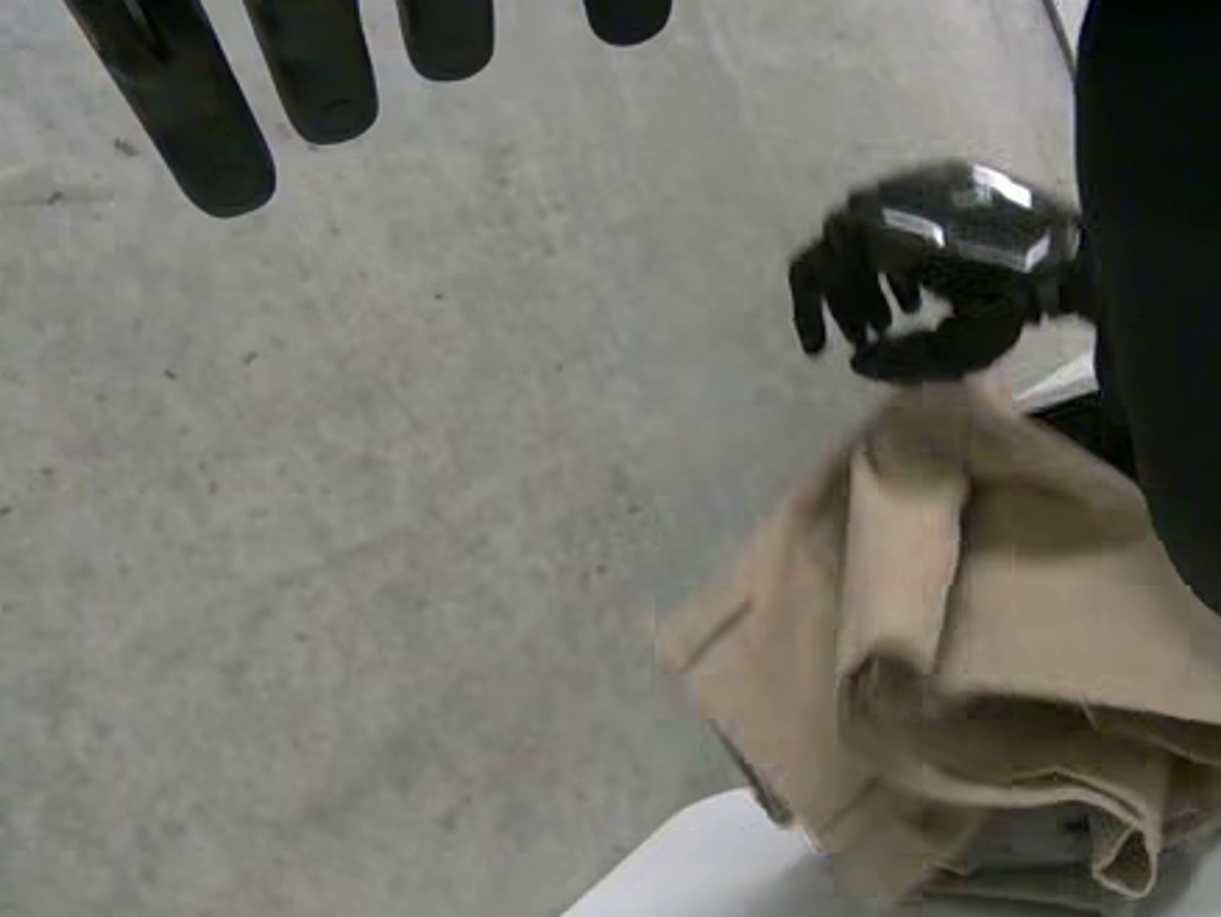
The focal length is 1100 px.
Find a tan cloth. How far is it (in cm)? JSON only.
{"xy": [991, 675], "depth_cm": 49.0}
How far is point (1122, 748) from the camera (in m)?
0.508
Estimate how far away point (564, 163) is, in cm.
103.1
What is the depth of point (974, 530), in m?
0.526
